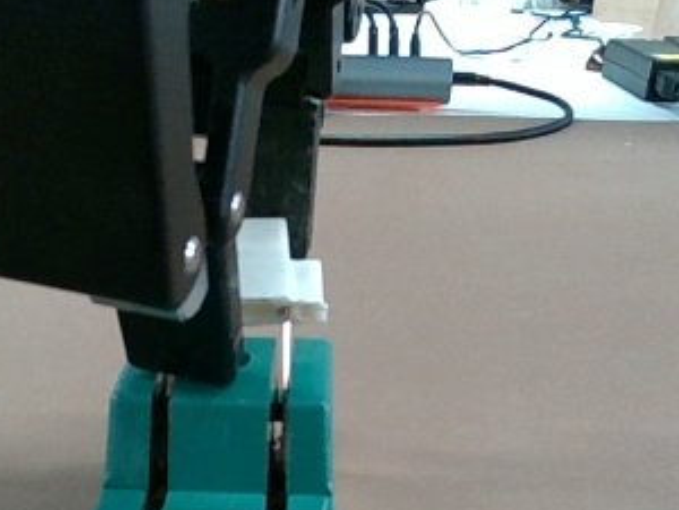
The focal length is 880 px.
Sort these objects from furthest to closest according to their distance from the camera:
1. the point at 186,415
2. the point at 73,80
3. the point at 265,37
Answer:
the point at 186,415 → the point at 265,37 → the point at 73,80

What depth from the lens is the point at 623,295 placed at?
33.0 centimetres

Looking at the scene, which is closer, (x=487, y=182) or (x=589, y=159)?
(x=487, y=182)

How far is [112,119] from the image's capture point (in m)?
0.105

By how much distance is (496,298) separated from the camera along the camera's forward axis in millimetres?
323

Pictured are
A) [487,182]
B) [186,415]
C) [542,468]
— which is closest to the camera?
[186,415]

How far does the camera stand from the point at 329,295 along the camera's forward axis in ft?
1.047

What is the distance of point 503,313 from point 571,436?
0.077m

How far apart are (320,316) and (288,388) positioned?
0.024 meters

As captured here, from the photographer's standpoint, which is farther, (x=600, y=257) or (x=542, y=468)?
(x=600, y=257)

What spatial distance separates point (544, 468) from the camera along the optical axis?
0.736 feet

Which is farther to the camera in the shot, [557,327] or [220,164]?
[557,327]

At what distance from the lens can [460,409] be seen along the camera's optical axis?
250mm

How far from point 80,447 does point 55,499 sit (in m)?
0.022

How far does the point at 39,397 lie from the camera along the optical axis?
24.5cm

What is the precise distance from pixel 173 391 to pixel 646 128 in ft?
1.577

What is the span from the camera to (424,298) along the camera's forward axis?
1.051ft

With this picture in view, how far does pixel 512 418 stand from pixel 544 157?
278mm

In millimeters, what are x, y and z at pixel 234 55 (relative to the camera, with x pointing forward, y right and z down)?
(127, -15, -28)

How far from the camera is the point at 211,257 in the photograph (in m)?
0.142

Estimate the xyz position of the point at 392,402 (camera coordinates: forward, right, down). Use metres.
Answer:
(0.251, 0.015, 0.042)

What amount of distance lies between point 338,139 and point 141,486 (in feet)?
1.222

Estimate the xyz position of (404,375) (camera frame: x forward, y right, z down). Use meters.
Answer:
(0.267, 0.019, 0.037)
